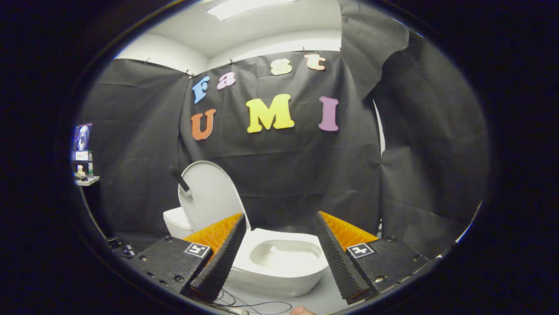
From the camera, how far is the tank at (177, 220)?
Answer:
37.3 cm
From the camera, how far is the spot at (256, 133)?
Answer:
112.6 cm
From the camera, how far is the spot at (374, 119)?
Answer:
85.2 cm
From the camera, how far is the spot at (308, 145)?
Answer:
105.1 cm
From the camera, how far is the spot at (284, 176)?
Answer:
109.7 cm
From the camera, how far is the spot at (279, 230)?
Answer:
113.5 cm
What's the depth to the spot at (261, 120)?
Answer:
110.5 cm
Is the spot at (310, 128) less than 200 cm from the camera? (Y/N)
Answer:
Y
